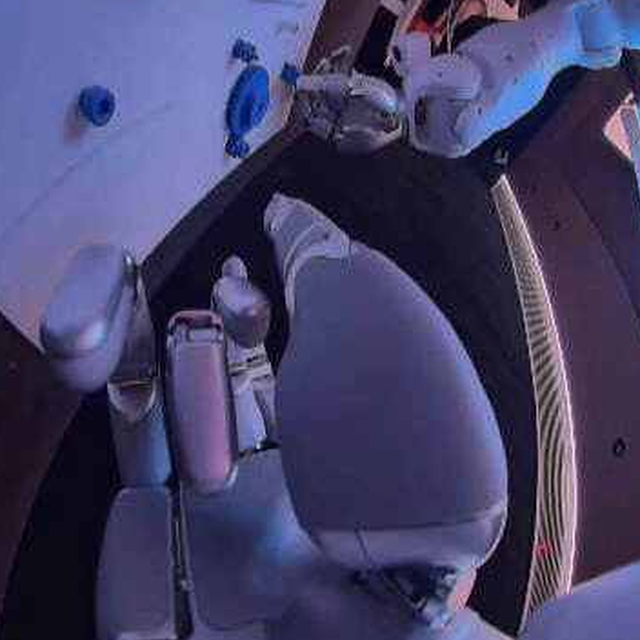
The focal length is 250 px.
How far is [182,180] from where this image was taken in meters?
0.18

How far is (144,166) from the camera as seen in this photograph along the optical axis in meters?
0.12

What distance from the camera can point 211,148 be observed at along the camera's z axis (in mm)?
196

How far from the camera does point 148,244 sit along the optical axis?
17.2 cm

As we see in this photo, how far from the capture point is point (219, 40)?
0.12 m

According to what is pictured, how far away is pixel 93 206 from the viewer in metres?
0.10

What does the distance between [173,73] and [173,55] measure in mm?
11

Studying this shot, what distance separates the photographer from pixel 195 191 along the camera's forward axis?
20.9 centimetres

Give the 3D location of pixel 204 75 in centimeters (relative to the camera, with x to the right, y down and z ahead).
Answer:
(-8.3, -14.3, 12.9)

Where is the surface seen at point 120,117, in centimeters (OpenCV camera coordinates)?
(-10.6, -8.6, 8.4)

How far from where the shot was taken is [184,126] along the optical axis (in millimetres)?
143

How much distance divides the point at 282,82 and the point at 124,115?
23.3cm

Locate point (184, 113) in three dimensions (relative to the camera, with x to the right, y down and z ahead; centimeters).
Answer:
(-9.8, -12.0, 13.4)

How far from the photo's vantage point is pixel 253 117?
203mm

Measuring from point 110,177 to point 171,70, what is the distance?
2.56 inches

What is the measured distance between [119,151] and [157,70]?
0.146 feet
